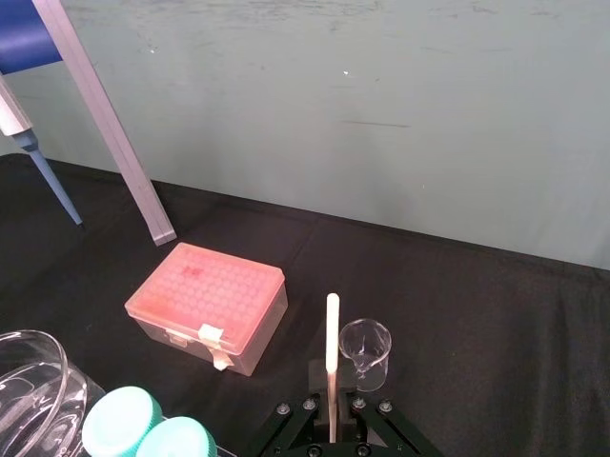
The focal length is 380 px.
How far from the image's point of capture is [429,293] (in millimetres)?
364

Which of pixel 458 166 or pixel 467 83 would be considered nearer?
pixel 467 83

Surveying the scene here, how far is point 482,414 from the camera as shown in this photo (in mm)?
282

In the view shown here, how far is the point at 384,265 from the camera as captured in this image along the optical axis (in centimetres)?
39.6

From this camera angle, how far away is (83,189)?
1.838ft

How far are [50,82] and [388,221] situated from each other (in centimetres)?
89.7

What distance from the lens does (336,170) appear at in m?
0.77

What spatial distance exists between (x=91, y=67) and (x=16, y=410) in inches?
11.66

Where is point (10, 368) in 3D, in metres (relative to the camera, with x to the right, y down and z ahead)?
(-0.192, 0.087, 0.240)

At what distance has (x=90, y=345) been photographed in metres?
0.36

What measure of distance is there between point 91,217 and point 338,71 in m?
0.44

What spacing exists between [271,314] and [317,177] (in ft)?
1.67

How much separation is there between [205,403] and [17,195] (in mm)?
483

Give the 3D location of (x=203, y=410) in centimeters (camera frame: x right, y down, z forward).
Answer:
(-8.6, 14.5, 30.6)

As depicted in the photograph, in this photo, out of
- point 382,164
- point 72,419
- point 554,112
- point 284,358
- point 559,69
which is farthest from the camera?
point 382,164

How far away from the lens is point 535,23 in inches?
18.77

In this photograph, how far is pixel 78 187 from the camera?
0.57 metres

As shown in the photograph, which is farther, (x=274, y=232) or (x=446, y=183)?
(x=446, y=183)

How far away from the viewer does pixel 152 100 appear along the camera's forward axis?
2.725 feet

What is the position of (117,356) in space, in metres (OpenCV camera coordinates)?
(-0.179, 0.115, 0.349)

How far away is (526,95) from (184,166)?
2.458ft

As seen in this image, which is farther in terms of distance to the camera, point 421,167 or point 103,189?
point 421,167

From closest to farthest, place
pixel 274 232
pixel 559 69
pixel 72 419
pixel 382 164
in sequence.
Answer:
pixel 72 419, pixel 274 232, pixel 559 69, pixel 382 164
